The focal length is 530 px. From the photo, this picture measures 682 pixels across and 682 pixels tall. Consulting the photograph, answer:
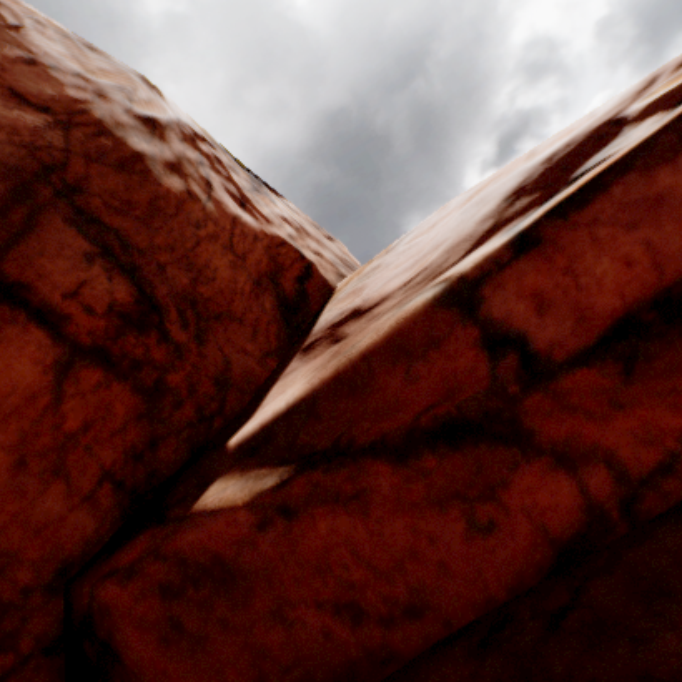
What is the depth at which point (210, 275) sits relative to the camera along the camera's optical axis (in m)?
6.60

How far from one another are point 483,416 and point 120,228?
4.16m

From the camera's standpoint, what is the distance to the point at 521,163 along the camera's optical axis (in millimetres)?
6574

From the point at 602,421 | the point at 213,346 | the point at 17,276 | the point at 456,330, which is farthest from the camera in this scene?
the point at 213,346

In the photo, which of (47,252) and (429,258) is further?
(429,258)

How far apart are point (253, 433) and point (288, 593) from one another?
158 cm

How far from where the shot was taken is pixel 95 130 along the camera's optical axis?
591 cm

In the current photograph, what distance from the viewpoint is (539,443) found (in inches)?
146

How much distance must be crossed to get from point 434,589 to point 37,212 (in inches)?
181

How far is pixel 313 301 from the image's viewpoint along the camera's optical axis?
7.66 metres

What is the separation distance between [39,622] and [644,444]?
4.94 m

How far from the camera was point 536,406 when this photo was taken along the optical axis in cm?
380

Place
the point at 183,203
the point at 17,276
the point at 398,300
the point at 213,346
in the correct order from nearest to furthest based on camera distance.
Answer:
the point at 17,276 → the point at 398,300 → the point at 213,346 → the point at 183,203

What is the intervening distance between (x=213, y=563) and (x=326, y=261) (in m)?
5.49

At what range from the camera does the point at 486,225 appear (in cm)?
561

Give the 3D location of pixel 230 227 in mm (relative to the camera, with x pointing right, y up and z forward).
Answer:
(-1515, 1593, 7267)

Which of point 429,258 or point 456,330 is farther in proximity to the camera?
point 429,258

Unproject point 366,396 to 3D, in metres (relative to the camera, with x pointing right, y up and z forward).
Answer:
(0.23, -0.46, 4.61)

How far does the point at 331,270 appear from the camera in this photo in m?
8.52

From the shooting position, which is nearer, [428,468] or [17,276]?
[428,468]

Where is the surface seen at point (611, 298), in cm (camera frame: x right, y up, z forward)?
(198, 32, 382)

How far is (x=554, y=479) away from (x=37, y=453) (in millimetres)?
4199

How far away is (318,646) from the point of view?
3.73m
